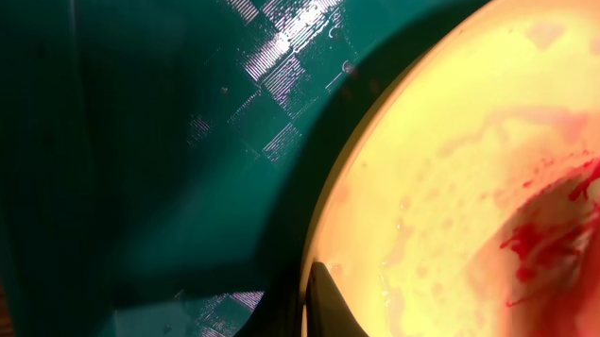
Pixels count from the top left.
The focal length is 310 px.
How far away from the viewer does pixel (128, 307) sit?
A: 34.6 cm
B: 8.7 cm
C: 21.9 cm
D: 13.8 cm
B: 8.7 cm
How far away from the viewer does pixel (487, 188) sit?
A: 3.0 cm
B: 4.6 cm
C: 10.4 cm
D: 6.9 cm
C: 10.4 cm
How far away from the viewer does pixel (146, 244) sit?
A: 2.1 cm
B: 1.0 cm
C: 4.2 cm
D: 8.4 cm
D: 8.4 cm
